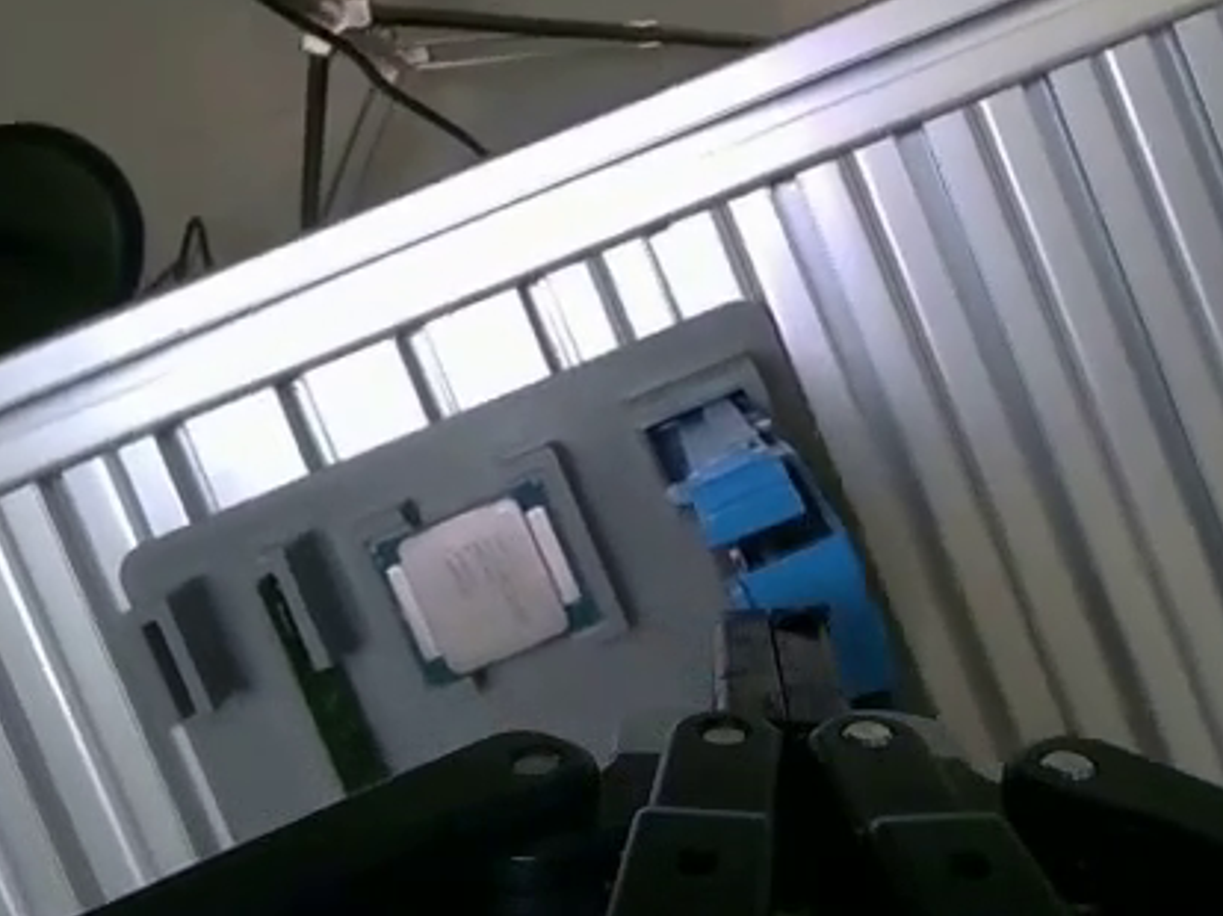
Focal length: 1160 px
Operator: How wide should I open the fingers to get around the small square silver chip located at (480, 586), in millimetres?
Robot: 50 mm.
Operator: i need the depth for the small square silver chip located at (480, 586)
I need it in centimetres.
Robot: 32.5 cm.
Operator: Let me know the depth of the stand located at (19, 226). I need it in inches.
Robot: 45.9 in.
